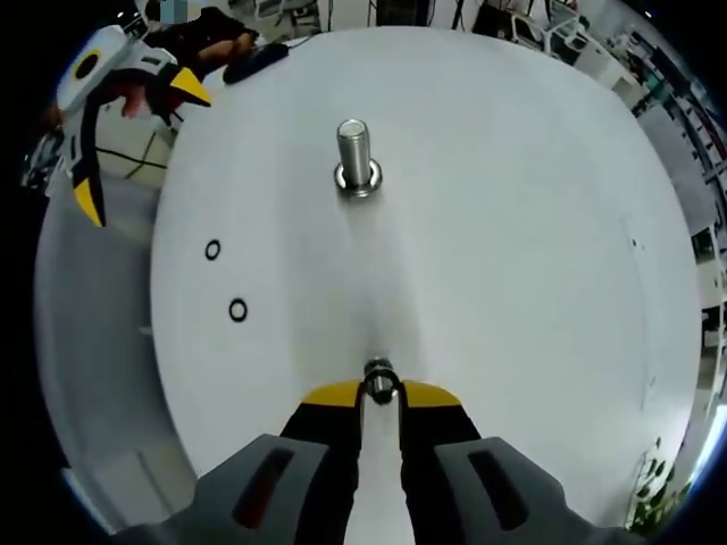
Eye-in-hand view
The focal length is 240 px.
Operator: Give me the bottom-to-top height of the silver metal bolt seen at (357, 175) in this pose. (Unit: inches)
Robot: 2.6 inches.
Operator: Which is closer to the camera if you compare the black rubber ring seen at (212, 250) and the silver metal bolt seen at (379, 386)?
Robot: The silver metal bolt.
